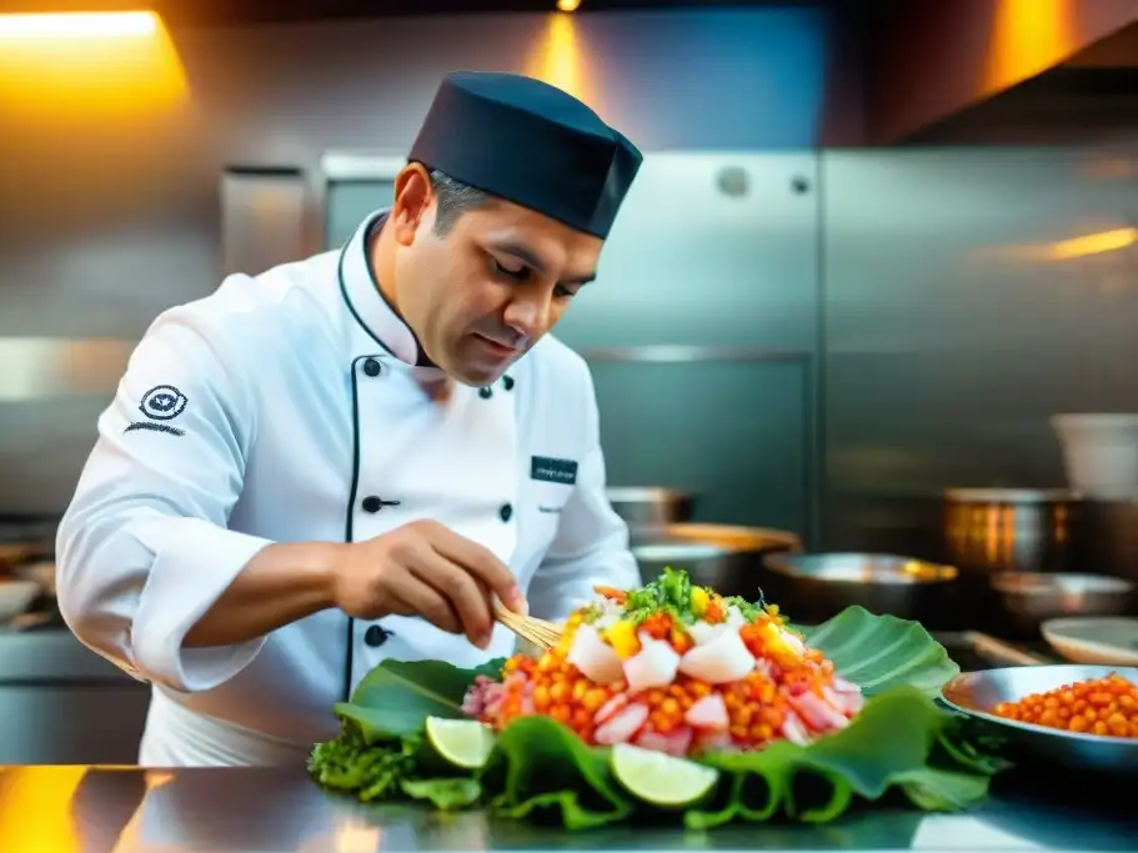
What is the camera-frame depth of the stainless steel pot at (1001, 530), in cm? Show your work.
Opposite edges: (942, 530), (1072, 530)
Physical span across the line of sight ≈ 36.3 cm
Apparent span = 1072 − 942 = 130 px
Focal length ≈ 1180 px
Depth = focal length × physical span ÷ apparent span = 1180 × 36.3 ÷ 130 = 329.5 cm
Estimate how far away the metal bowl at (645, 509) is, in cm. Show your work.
Opposite edges: (608, 500), (695, 500)
Physical span across the line of sight ≈ 27.0 cm
Apparent span = 695 − 608 = 87 px
Depth = focal length × physical span ÷ apparent span = 1180 × 27.0 ÷ 87 = 366.2 cm
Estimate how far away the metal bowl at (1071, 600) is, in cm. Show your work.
Opposite edges: (993, 590), (1134, 590)
Physical span across the line of sight ≈ 35.2 cm
Apparent span = 1134 − 993 = 141 px
Depth = focal length × physical span ÷ apparent span = 1180 × 35.2 ÷ 141 = 294.6 cm
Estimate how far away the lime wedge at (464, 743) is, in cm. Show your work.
Opposite edges: (427, 738), (495, 738)
Physical span across the line of sight ≈ 7.3 cm
Apparent span = 495 − 427 = 68 px
Depth = focal length × physical span ÷ apparent span = 1180 × 7.3 ÷ 68 = 126.7 cm
